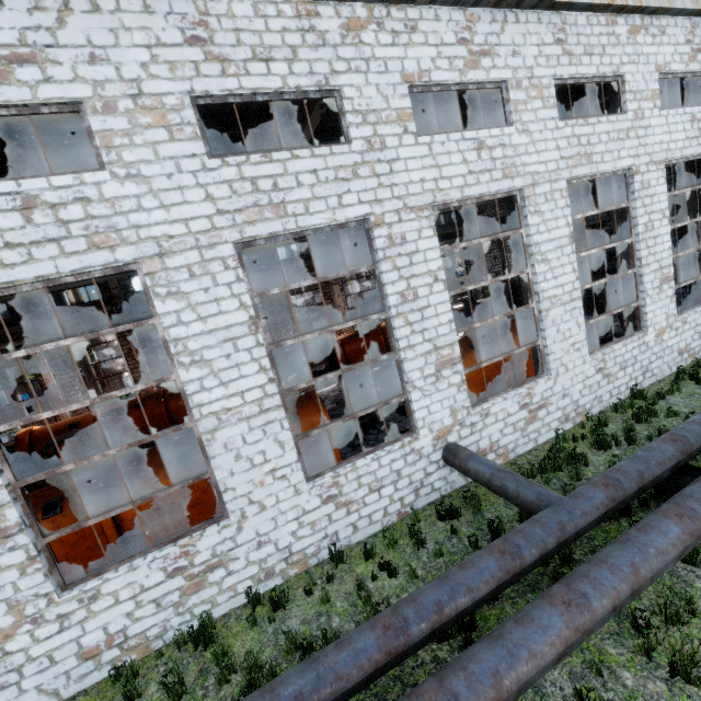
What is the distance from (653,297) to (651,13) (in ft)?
27.0

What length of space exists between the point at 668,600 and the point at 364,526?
523 cm

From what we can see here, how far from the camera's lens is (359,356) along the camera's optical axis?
22750mm

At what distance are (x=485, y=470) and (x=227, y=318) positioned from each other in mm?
6115

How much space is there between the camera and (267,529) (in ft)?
23.7

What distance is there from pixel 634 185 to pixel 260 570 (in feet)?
47.7

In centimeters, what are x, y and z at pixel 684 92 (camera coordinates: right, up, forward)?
(1528, 1182, 1606)

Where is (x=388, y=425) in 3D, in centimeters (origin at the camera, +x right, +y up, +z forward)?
(137, -271, 1268)

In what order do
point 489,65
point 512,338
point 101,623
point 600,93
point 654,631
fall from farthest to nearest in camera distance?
point 600,93 → point 512,338 → point 489,65 → point 101,623 → point 654,631

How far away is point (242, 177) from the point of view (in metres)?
6.50

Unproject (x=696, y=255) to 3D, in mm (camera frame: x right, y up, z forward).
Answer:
(13564, 3719, 13758)

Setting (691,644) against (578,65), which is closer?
(691,644)

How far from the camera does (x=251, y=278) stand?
23250 millimetres

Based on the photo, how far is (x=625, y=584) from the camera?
448 cm

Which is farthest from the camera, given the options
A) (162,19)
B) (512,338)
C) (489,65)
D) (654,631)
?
(512,338)

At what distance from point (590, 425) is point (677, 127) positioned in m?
10.1

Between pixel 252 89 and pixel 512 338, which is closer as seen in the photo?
pixel 252 89

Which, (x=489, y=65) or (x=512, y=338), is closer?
(x=489, y=65)

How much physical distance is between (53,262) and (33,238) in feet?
1.38

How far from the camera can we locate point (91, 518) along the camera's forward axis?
20.3 ft

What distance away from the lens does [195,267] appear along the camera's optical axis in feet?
20.7

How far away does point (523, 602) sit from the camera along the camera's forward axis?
5.74 metres

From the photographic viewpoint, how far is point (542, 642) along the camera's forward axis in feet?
13.2
